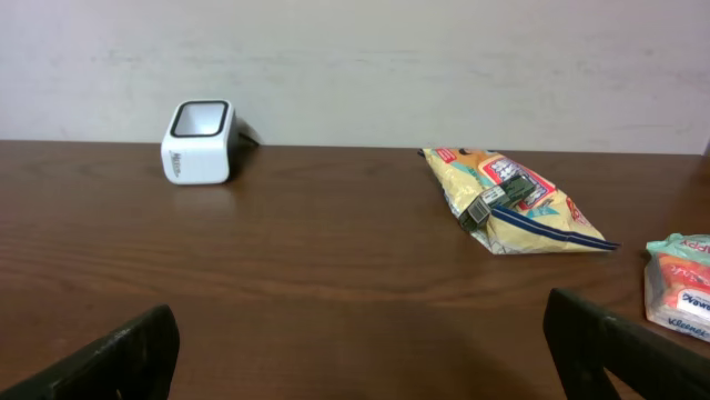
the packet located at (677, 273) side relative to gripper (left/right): right
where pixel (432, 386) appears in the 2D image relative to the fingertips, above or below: below
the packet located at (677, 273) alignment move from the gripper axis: right: 27.5 cm and down: 11.3 cm
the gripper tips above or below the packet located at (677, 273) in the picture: below
